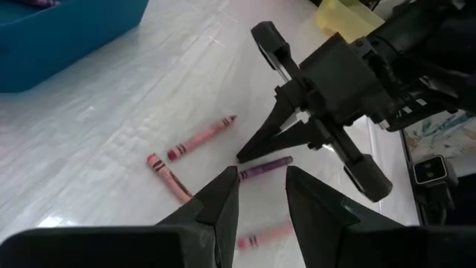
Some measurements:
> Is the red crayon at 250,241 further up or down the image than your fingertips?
down
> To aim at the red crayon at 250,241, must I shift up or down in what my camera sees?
down
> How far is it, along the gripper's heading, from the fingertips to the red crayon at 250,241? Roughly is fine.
~65mm
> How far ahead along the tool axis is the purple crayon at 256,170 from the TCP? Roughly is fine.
~121mm
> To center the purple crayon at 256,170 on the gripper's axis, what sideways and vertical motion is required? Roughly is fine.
6mm to the right; 60mm down
